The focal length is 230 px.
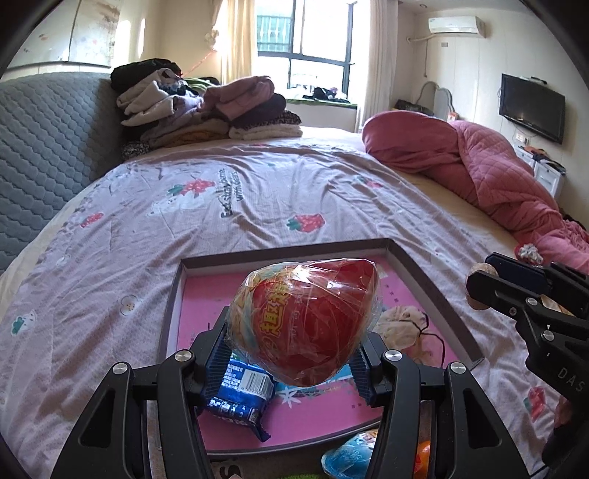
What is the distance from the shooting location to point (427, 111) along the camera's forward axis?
227.9 cm

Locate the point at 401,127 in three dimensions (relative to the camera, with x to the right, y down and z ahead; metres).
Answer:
(0.407, -0.462, 0.677)

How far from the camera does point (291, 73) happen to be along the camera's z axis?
2.553 meters

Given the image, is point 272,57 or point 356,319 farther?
point 272,57

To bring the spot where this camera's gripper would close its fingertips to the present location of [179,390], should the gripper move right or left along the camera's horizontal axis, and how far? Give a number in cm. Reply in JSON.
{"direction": "left", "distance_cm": 3.5}

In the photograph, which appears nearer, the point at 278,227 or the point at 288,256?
the point at 288,256

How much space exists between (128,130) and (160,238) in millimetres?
1041

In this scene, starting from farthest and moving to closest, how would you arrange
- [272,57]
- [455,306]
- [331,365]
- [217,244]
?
[272,57] → [217,244] → [455,306] → [331,365]

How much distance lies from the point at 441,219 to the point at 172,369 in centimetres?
53.5

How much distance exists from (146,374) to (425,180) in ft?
2.844

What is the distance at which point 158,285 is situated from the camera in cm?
26.1

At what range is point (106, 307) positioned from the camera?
0.706ft

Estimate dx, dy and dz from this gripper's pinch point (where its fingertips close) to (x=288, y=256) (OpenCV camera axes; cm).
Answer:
(-0.3, -3.0, 17.2)

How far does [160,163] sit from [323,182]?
555 millimetres

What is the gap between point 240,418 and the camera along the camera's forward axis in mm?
129

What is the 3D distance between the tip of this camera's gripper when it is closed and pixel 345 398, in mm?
109

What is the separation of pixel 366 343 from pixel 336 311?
0.029 meters

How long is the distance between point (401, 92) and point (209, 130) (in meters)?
2.889

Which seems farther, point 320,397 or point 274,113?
point 274,113

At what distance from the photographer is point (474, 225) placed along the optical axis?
45.8 cm

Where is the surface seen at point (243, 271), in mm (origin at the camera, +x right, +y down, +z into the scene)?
(-62, 24, 293)

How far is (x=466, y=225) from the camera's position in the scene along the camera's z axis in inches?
17.90

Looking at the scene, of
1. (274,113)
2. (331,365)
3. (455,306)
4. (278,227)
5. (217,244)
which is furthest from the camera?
(274,113)

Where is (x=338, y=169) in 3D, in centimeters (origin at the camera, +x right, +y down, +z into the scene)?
(13.8, -24.0, 61.6)

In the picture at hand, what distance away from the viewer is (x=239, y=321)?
80 millimetres

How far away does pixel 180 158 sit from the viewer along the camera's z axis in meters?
0.680

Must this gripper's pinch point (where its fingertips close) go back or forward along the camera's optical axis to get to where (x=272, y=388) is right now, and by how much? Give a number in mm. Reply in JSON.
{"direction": "forward", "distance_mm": 33}
